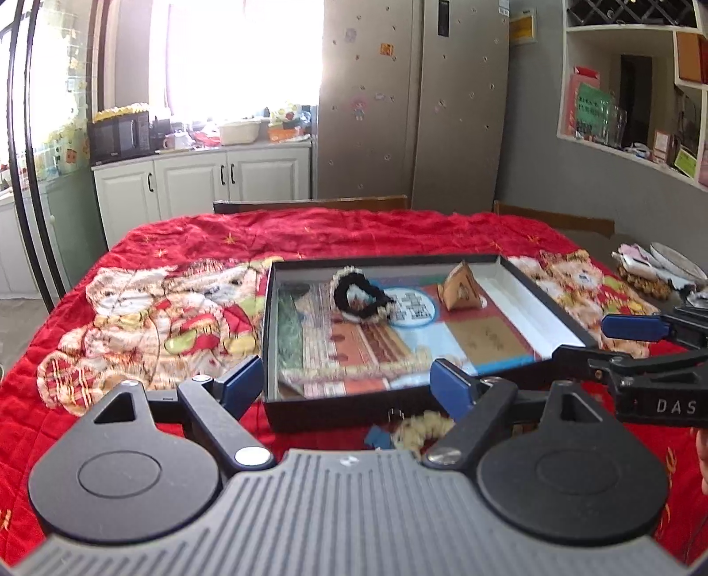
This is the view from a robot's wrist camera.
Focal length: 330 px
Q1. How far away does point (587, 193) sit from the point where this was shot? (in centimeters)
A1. 102 cm

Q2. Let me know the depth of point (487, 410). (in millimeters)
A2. 78 mm

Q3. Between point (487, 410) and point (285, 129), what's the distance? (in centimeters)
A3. 194 cm

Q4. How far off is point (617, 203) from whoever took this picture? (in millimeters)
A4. 875 mm

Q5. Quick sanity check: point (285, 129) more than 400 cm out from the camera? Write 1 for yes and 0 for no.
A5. 0

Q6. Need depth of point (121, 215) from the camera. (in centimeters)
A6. 164 cm

